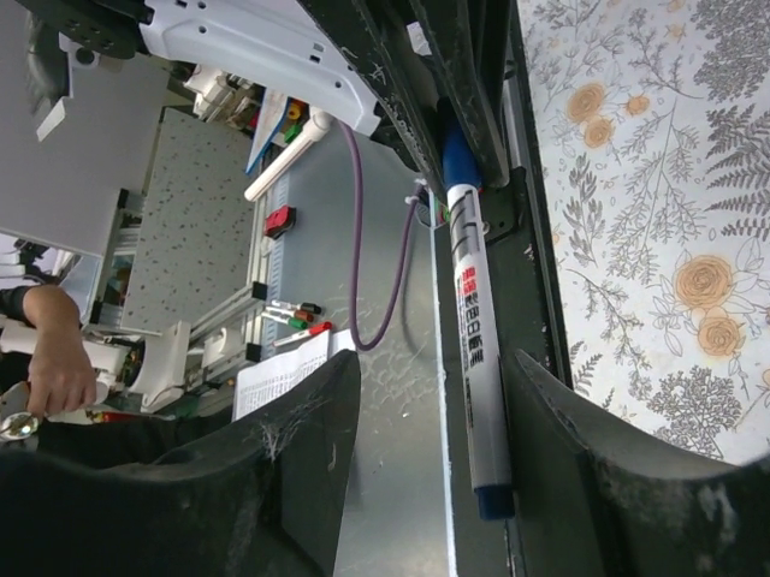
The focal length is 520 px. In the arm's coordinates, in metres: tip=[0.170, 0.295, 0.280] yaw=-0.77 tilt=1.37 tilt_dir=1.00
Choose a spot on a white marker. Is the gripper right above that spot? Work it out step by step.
White marker: at (475, 315)
Spot straight below the gripper: (738, 443)
Gap right in the picture ~ 0.015 m, ignoring height (the point only appears left of the landing spot because of the viewpoint)
Gap up in the picture ~ 0.009 m
Picture right, in the arm's axes = (cos(yaw), sin(yaw)) = (cos(-0.77), sin(-0.77)) = (0.718, -0.696)
Picture up, in the arm's axes = (-sin(yaw), cos(yaw)) = (0.696, 0.718)
Move = gap right * picture right + gap up * picture up = 0.015 * (0.718, -0.696) + 0.009 * (0.696, 0.718) = (0.017, -0.004) m
New position = tip + move = (0.170, 0.295) + (0.017, -0.004) = (0.187, 0.291) m
Distance to move = sqrt(0.017**2 + (-0.004)**2) = 0.017 m
Lined up (within 0.02 m)? 0.017 < 0.02, so yes
